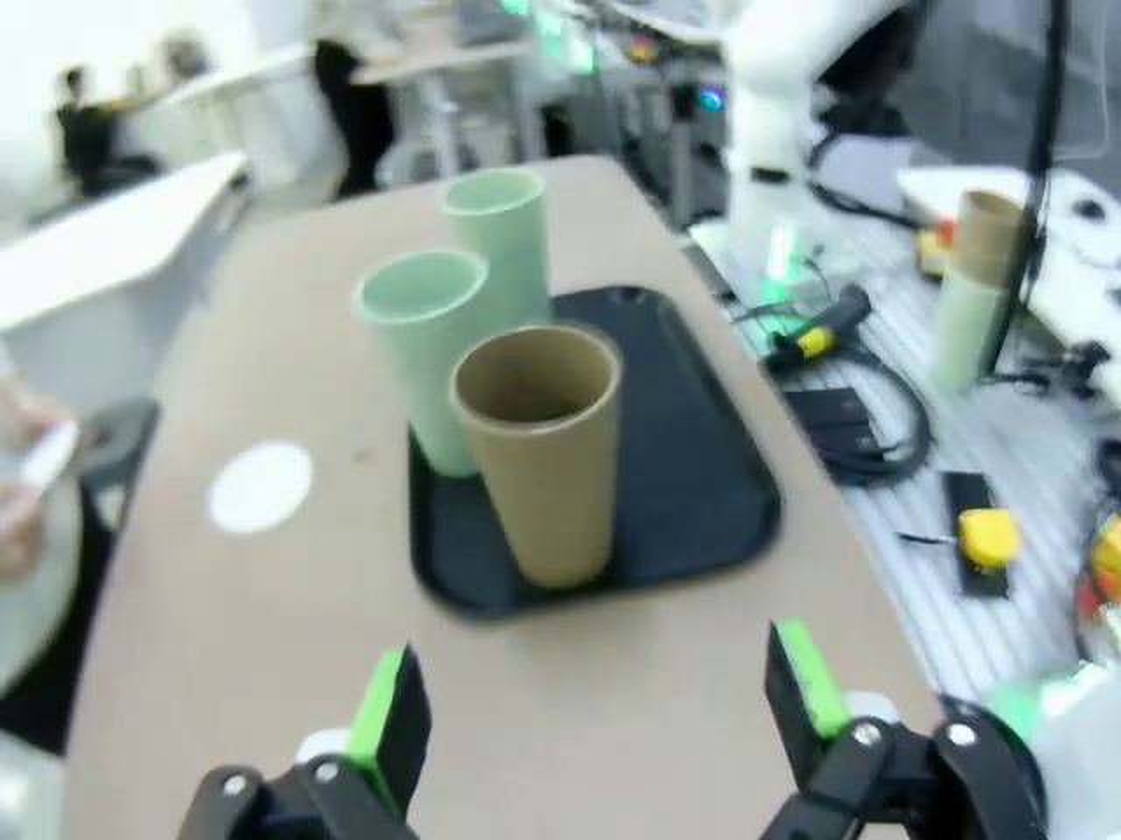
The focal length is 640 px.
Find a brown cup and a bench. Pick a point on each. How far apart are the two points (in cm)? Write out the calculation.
Brown cup: at (542, 455), depth ≈ 30.5 cm
Bench: at (946, 455), depth ≈ 63.4 cm
Gap in the image plane ≈ 44.9 cm
Depth gap = 63.4 - 30.5 = 32.9 cm
Straight-line distance = √(gap in the image plane² + depth gap²) = √(44.9² + 32.9²) = 55.7 cm
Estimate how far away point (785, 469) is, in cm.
46.2
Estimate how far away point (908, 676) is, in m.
0.335
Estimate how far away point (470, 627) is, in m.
0.400
